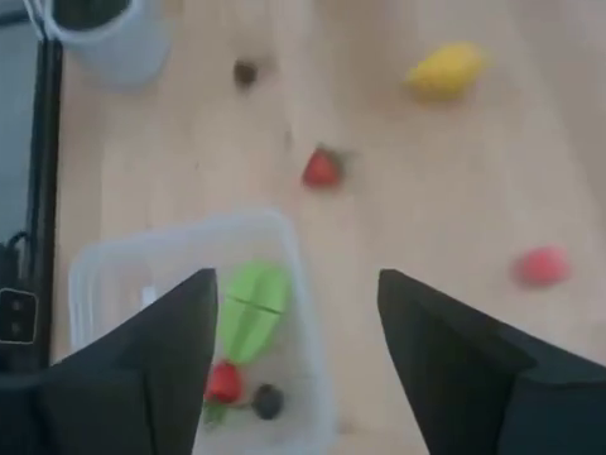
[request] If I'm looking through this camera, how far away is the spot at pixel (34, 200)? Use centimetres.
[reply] 37.5 cm.
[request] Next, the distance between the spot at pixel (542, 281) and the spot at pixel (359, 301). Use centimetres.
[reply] 13.9 cm.
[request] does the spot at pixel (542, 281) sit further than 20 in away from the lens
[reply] No.
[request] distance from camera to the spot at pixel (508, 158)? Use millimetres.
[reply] 381 mm.
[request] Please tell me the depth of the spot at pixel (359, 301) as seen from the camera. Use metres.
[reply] 0.343 m.
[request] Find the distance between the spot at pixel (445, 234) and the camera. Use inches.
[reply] 14.2 in.
